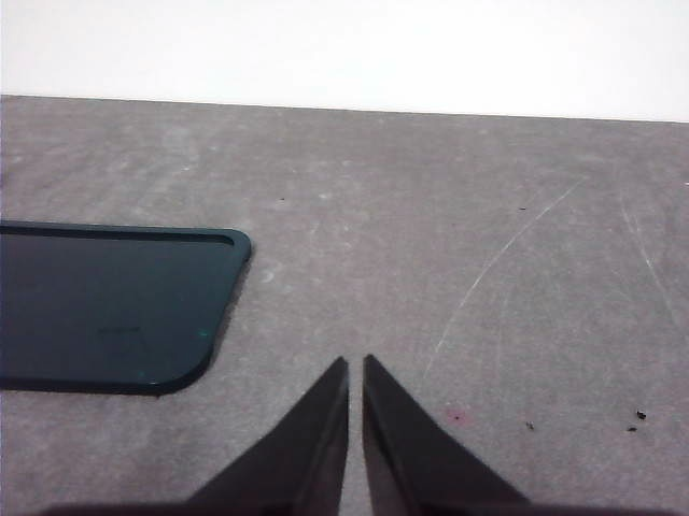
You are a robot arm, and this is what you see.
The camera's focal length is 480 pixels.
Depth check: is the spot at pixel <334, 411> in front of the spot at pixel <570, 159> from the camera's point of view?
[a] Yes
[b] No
[a] Yes
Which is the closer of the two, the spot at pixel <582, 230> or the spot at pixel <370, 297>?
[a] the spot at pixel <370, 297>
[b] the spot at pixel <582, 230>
[a] the spot at pixel <370, 297>
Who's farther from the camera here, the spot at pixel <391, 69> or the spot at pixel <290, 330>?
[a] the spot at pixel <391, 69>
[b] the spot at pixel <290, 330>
[a] the spot at pixel <391, 69>
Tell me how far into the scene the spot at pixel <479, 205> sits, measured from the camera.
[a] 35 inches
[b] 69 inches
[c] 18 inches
[c] 18 inches
